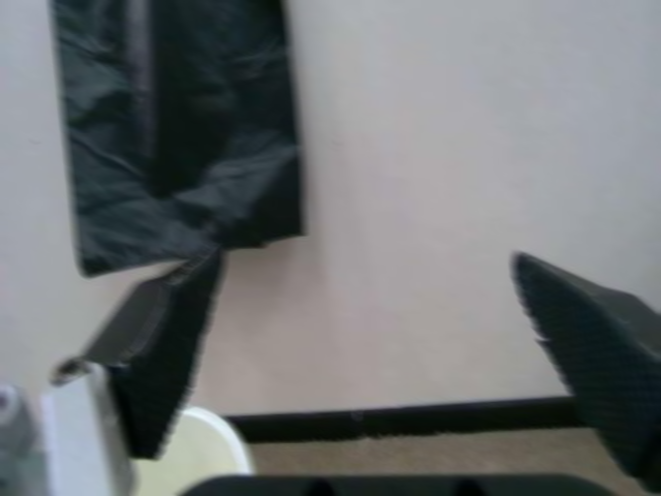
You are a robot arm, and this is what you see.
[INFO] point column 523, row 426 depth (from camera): 652mm
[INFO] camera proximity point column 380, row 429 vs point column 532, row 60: point column 532, row 60
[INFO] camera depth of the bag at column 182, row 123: 449mm
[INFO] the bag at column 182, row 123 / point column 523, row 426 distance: 721mm
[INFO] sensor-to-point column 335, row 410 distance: 675mm
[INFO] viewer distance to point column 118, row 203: 436mm
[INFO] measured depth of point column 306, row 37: 480mm
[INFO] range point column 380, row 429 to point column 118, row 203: 545mm
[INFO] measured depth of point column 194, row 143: 456mm
